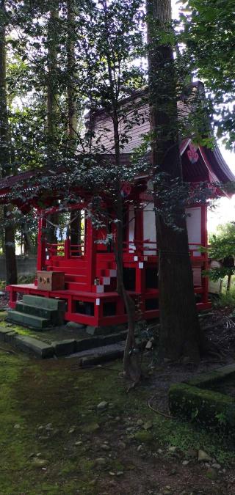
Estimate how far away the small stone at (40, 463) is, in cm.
277.5
